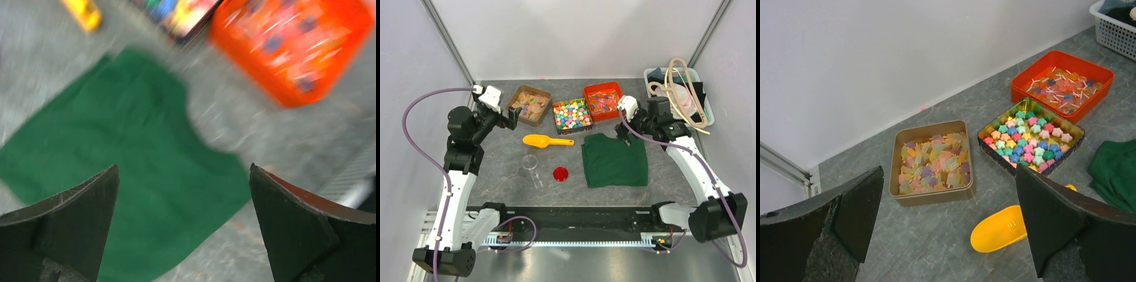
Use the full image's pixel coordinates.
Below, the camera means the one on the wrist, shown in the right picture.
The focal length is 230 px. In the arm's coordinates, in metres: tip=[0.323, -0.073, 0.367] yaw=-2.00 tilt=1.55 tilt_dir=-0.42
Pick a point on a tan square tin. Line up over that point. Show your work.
Tan square tin: at (963, 154)
Going straight down, the gripper lands at: (997, 269)
Offset right in the picture ≈ -0.049 m
Offset up in the picture ≈ 0.247 m
Picture right, in the arm's axes = (cos(yaw), sin(yaw)) = (cos(-2.00), sin(-2.00)) = (-0.416, -0.909)
Picture up, in the arm's axes = (-sin(yaw), cos(yaw)) = (0.909, -0.416)
Move = offset right × picture right + offset up × picture up = -0.049 × (-0.416, -0.909) + 0.247 × (0.909, -0.416) = (0.245, -0.058) m
Target = tip + move = (0.323, -0.073) + (0.245, -0.058) = (0.568, -0.131) m
Length of the move = √(0.245² + (-0.058)²) = 0.252 m
Lined up before moving (within 0.02 m)? 0.252 ≥ 0.02, so no
